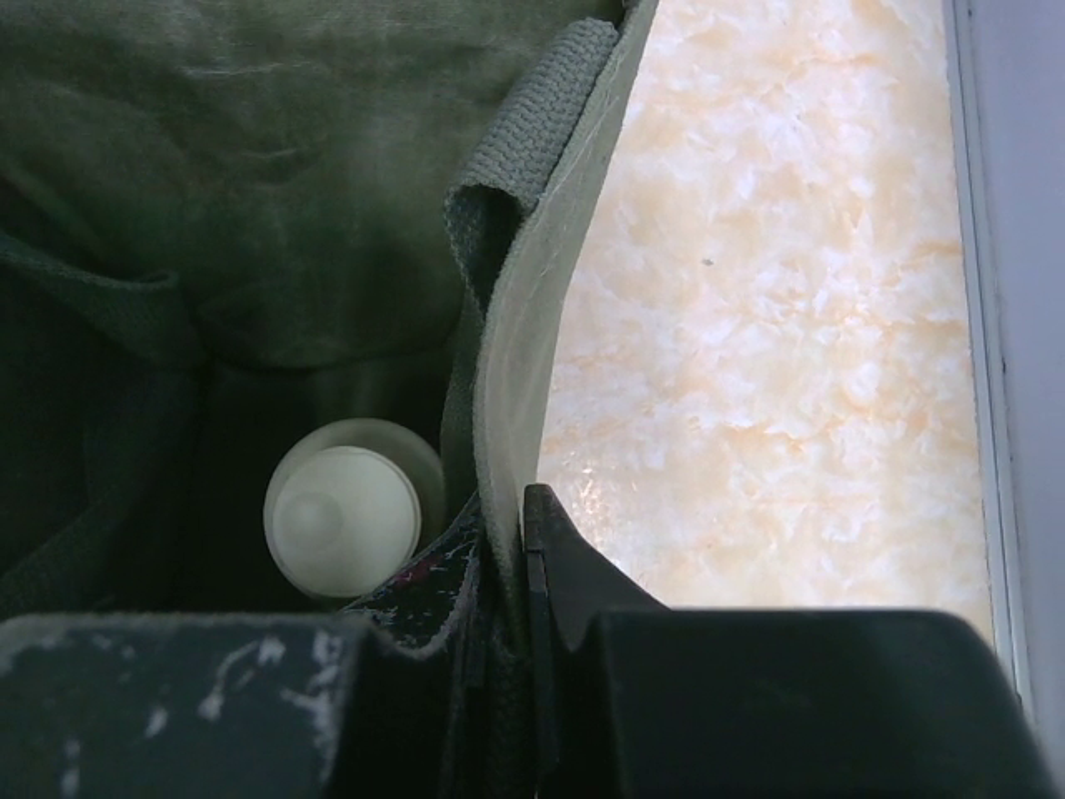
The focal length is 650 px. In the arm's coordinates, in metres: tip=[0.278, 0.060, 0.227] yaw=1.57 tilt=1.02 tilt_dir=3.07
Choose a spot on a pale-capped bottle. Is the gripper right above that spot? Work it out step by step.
Pale-capped bottle: at (345, 511)
Going straight down, the gripper lands at: (481, 495)
Gap right in the picture ≈ -0.047 m
Gap up in the picture ≈ -0.005 m
Picture right, in the arm's axes = (cos(yaw), sin(yaw)) = (cos(1.57), sin(1.57)) = (0.001, 1.000)
Picture up, in the arm's axes = (-sin(yaw), cos(yaw)) = (-1.000, 0.001)
Move = gap right × picture right + gap up × picture up = -0.047 × (0.001, 1.000) + (-0.005) × (-1.000, 0.001) = (0.005, -0.047) m
New position = tip + move = (0.278, 0.060) + (0.005, -0.047) = (0.283, 0.013) m
Length of the move = √(0.005² + (-0.047)²) = 0.047 m
Lined up (within 0.02 m)? 0.047 ≥ 0.02, so no
